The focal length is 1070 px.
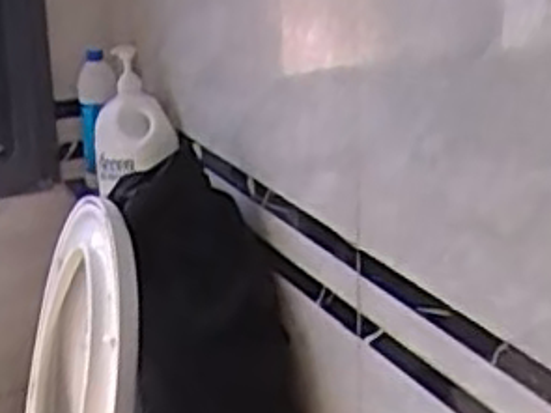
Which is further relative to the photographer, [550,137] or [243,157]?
[243,157]

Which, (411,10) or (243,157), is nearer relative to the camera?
(411,10)

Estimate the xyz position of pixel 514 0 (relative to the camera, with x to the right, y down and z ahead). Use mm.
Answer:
(177, -153, 814)

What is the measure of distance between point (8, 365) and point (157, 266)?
548 mm

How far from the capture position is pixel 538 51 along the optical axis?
806 mm

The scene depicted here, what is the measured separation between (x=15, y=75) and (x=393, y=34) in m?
0.820

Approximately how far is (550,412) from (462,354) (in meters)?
0.112

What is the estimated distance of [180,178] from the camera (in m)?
1.352

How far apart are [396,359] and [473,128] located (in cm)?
29.0

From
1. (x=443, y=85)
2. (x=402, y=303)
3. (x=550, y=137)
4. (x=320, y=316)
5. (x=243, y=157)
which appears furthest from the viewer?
(x=243, y=157)

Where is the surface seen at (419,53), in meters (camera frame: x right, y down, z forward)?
(0.132, -0.142, 1.002)

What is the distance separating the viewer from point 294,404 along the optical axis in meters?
1.276

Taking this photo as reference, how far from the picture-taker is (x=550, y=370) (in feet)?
2.739

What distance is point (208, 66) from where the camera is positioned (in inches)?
52.14

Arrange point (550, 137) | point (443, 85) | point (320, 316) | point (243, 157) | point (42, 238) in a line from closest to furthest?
point (550, 137), point (443, 85), point (320, 316), point (243, 157), point (42, 238)

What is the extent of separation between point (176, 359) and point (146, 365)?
0.035 metres

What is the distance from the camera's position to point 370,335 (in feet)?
3.545

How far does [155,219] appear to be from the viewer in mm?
1277

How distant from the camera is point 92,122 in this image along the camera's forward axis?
160.8 centimetres

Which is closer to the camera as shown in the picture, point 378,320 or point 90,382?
point 378,320

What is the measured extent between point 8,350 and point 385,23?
35.91 inches

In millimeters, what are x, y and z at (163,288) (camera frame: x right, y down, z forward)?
(-129, 95, 1232)

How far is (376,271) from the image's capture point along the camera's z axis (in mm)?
1051
